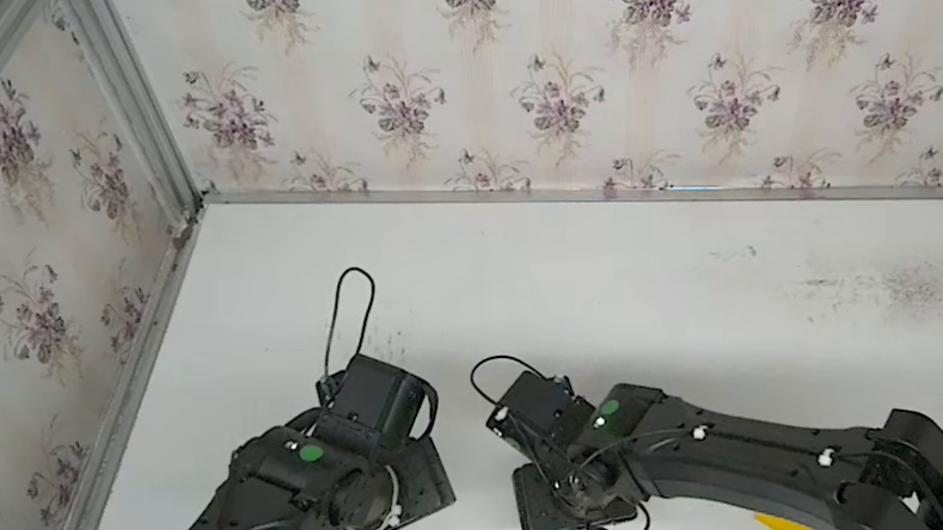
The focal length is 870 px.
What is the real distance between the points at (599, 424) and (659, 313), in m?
0.440
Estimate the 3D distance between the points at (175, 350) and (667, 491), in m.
0.706
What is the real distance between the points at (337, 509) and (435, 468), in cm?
19.9
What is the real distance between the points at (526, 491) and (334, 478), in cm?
27.2
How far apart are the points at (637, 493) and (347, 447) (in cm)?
21.7
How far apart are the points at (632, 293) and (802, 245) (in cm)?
24.6
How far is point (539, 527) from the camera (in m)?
0.799
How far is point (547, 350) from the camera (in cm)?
109.7
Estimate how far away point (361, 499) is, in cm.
60.3
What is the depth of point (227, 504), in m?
0.542
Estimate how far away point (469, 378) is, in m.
0.750
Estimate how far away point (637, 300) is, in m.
1.114
